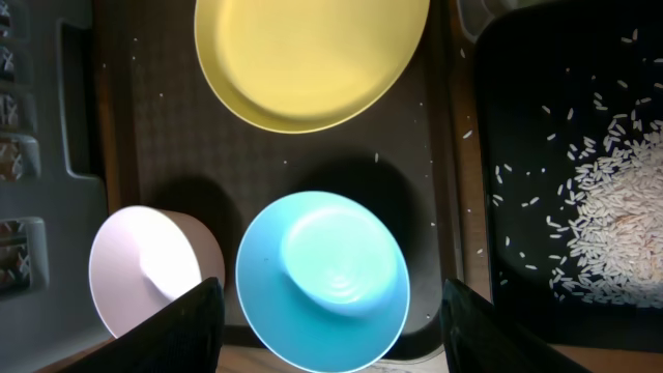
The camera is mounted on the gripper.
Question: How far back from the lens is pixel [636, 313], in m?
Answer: 0.199

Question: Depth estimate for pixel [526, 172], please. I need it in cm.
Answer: 21.8

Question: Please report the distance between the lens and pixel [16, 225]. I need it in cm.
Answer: 27.5

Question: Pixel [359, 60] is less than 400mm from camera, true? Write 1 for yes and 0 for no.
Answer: 1

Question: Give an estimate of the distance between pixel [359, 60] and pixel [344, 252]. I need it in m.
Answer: 0.144

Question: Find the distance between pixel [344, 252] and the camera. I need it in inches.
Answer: 10.1

